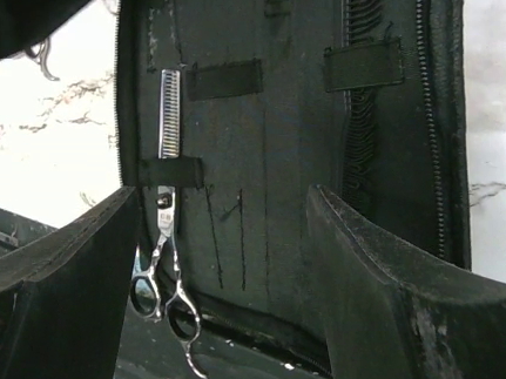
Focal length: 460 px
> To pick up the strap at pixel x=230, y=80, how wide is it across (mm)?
About 16 millimeters.
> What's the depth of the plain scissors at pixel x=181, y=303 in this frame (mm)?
About 256 millimeters.
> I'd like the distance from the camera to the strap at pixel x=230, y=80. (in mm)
About 234 millimeters.
